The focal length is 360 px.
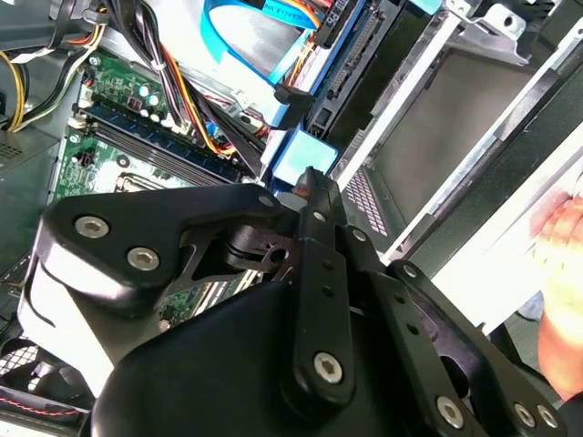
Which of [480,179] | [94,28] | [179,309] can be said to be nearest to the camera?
[480,179]

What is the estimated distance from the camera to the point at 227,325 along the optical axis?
0.230ft

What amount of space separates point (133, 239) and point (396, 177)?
0.751 ft

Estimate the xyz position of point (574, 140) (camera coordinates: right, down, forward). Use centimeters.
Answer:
(26.2, -7.0, 32.9)

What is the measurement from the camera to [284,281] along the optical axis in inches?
3.57

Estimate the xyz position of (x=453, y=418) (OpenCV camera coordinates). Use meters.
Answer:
(0.029, 0.036, 0.063)

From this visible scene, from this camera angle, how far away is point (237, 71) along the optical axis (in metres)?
0.123

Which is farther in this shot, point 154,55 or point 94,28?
point 94,28

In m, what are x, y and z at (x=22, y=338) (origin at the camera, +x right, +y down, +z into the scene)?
(-0.233, 0.106, 0.310)

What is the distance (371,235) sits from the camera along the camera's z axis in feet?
0.684

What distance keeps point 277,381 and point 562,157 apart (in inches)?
15.23

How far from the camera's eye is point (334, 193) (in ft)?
0.474

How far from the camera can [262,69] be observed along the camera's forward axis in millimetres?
299

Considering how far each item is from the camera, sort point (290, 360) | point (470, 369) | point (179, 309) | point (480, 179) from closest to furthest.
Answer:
point (290, 360) → point (470, 369) → point (480, 179) → point (179, 309)

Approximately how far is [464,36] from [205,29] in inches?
5.28

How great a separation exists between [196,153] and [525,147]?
0.235 m

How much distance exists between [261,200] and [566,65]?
131mm

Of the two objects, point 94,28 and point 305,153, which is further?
point 94,28

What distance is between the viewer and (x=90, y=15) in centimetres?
23.9

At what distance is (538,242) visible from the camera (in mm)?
377

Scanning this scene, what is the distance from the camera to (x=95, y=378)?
0.068 meters

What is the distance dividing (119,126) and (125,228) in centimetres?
23.7

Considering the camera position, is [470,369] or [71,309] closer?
[71,309]
